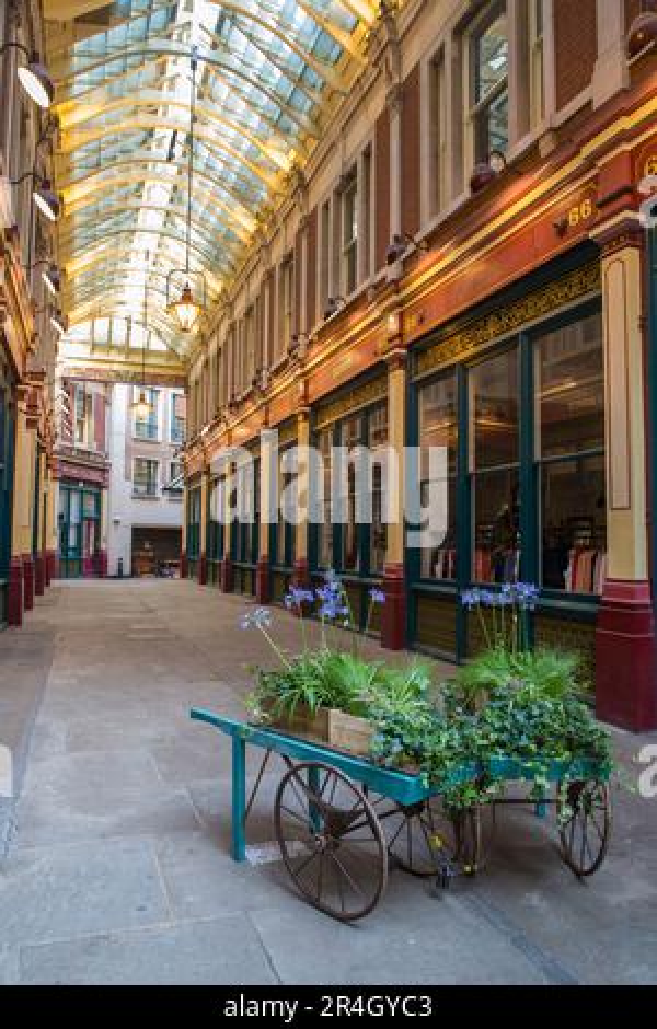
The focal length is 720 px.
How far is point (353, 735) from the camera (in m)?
2.979
